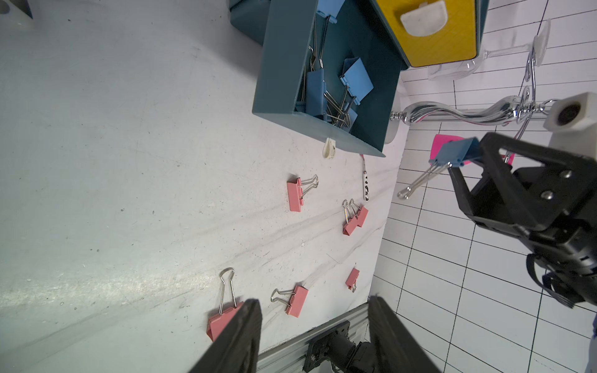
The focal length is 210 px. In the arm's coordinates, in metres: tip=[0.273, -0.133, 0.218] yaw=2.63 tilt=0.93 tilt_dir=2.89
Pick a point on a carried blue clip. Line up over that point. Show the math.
Carried blue clip: pixel (457, 152)
Going straight down, the gripper lands at: (154, 207)
Gap right in the image ~ 0.167 m
Gap up in the image ~ 0.054 m
Image right, in the arm's axes = (cos(yaw), sin(yaw)) = (cos(2.63), sin(2.63)) = (-0.872, 0.490)
Image up, in the arm's axes = (-sin(yaw), cos(yaw)) = (-0.490, -0.872)
Move = gap right * image right + gap up * image up = 0.167 * (-0.872, 0.490) + 0.054 * (-0.490, -0.872) = (-0.172, 0.035) m
New position = tip + move = (0.273, -0.133) + (-0.172, 0.035) = (0.101, -0.098) m
Distance to move = sqrt((-0.172)**2 + 0.035**2) = 0.176 m
Lined up before moving (within 0.02 m)? 0.176 >= 0.02, so no
